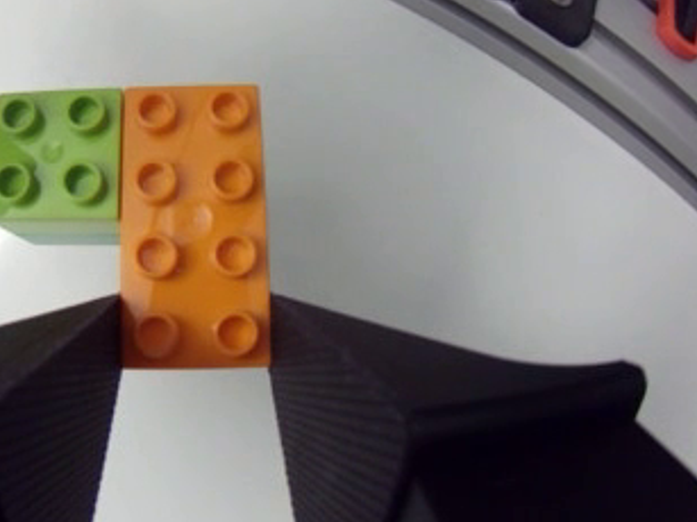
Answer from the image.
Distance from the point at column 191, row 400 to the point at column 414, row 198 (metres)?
Somewhere around 0.126 metres.
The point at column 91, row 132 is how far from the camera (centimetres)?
10.3 centimetres, roughly.
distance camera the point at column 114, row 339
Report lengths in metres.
Approximately 0.095 metres.
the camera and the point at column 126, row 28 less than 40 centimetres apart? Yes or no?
Yes
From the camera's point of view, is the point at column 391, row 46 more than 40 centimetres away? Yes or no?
No
